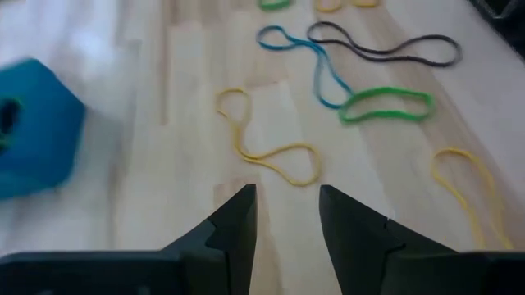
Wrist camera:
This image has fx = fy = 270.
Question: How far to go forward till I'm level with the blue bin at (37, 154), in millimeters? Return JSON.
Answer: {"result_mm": 128}

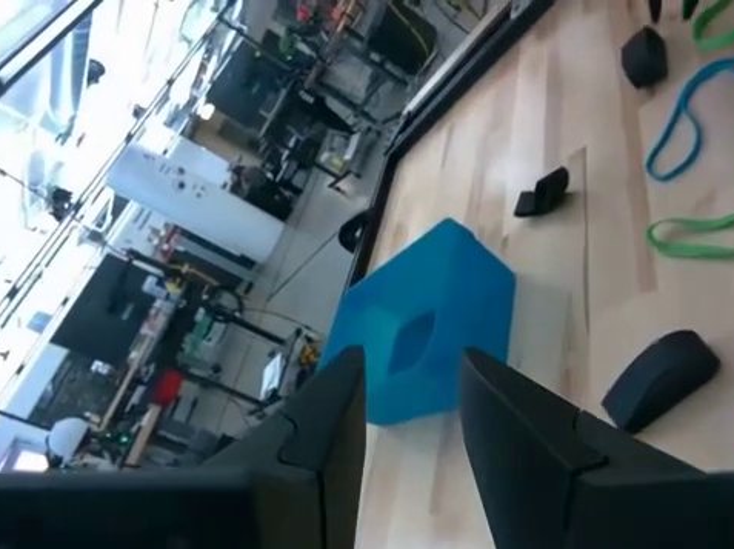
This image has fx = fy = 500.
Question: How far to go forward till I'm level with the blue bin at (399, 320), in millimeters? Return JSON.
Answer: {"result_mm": 364}

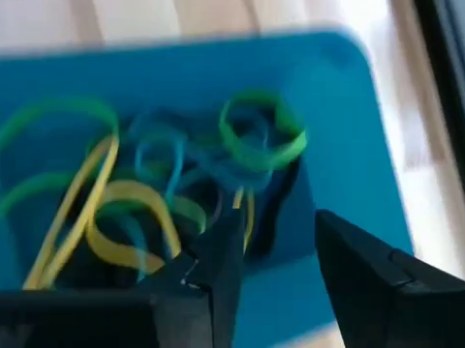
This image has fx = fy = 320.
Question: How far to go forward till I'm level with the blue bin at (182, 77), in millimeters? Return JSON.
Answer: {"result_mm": 53}

